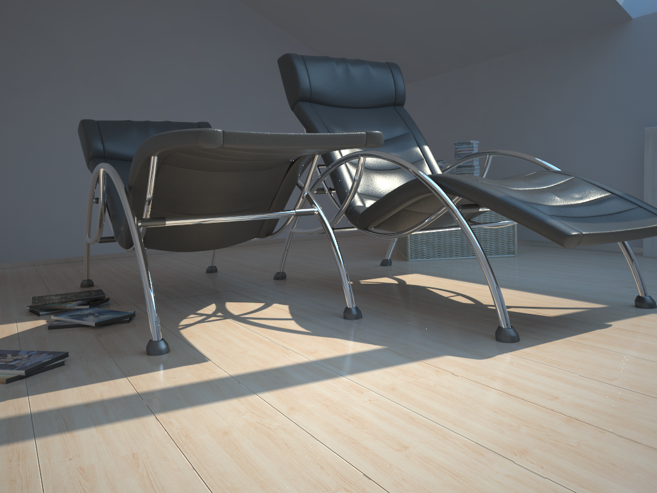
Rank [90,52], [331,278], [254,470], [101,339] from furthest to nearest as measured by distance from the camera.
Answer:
[90,52]
[331,278]
[101,339]
[254,470]

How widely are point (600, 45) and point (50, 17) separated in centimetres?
413

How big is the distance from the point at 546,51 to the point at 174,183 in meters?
3.21

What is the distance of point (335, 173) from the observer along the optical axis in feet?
9.11

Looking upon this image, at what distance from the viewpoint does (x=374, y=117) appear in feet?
10.5

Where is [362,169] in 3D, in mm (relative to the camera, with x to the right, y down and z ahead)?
(150, -337, 2483)

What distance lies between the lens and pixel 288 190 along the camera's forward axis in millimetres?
2519

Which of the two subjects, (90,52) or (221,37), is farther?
(221,37)

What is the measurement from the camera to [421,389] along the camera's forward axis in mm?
1427

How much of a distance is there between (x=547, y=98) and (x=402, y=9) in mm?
1313

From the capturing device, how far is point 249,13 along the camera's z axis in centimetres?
536

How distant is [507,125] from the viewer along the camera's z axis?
180 inches

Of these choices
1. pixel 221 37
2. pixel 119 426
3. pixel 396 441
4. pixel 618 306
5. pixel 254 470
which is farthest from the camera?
pixel 221 37

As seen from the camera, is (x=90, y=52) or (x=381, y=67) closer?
(x=381, y=67)

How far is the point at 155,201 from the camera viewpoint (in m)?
2.26

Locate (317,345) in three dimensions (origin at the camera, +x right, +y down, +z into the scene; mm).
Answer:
(-37, 326, 1881)

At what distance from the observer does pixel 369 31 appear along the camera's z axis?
195 inches

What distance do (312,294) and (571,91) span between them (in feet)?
8.46

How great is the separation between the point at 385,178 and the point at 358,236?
305 cm

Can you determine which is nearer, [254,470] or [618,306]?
[254,470]

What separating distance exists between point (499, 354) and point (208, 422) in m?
0.89

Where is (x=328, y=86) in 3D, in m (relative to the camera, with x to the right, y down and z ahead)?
(0.00, -0.87, 3.10)

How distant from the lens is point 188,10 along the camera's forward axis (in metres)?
5.07
